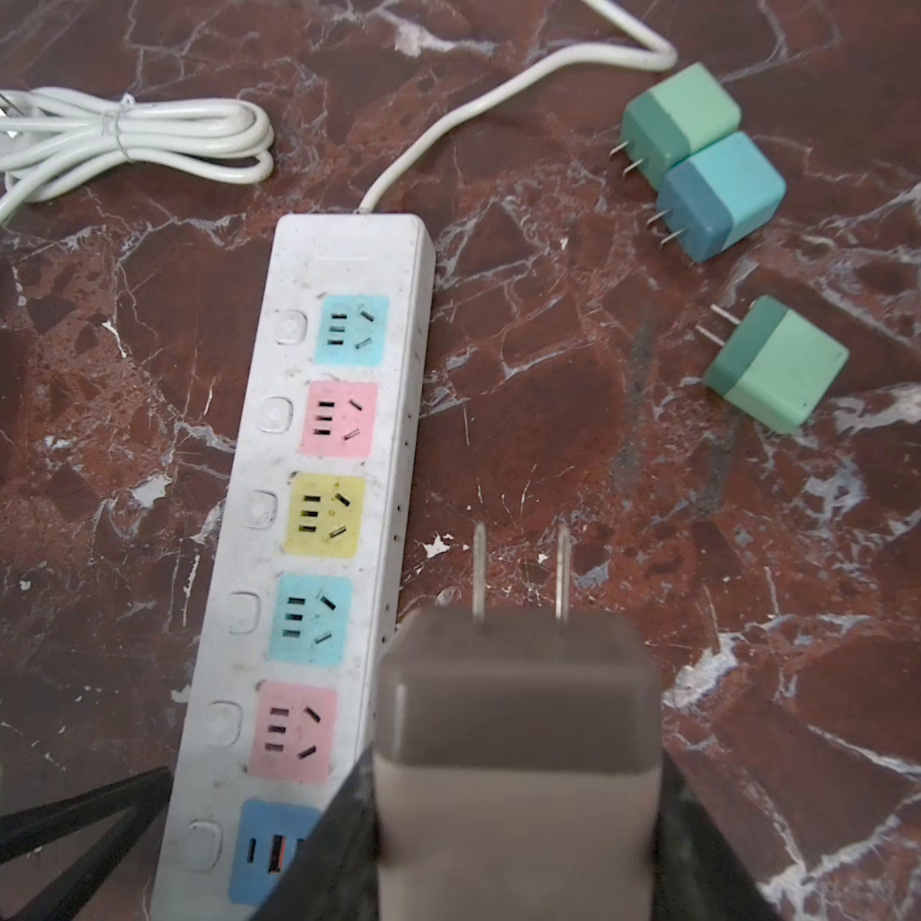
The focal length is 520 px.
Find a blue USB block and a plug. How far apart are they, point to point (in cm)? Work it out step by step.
Blue USB block: at (724, 187), depth ≈ 25.1 cm
Plug: at (775, 367), depth ≈ 23.1 cm
Difference in the image plane ≈ 8.6 cm
Depth difference = 25.1 - 23.1 = 2.0 cm
Straight-line distance = sqrt(difference in the image plane^2 + depth difference^2) = sqrt(8.6^2 + 2.0^2) = 8.8 cm
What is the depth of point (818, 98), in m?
0.287
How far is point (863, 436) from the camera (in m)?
0.247
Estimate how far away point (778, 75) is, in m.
0.293
